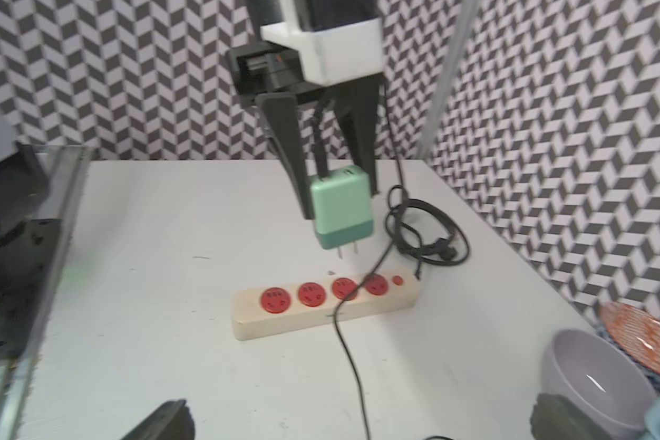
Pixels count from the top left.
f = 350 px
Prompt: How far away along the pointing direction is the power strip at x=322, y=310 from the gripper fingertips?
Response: 270 millimeters

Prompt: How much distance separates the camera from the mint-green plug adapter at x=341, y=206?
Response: 204 millimeters

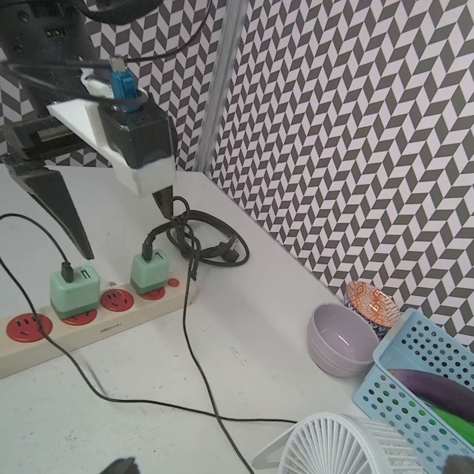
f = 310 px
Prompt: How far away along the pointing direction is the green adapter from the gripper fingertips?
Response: 240 millimeters

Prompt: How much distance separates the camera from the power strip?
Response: 372 millimeters

